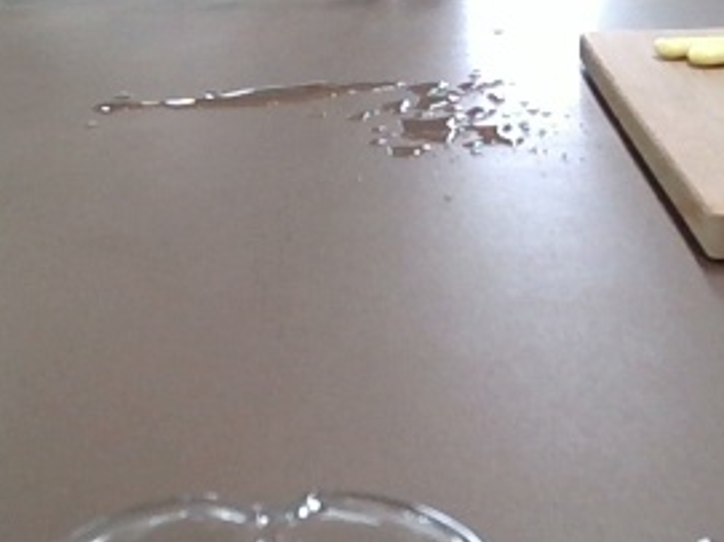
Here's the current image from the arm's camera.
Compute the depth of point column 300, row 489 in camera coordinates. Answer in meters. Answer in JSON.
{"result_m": 0.250}

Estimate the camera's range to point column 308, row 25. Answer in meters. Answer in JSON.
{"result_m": 0.826}

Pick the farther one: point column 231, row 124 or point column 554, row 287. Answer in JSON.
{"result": "point column 231, row 124"}

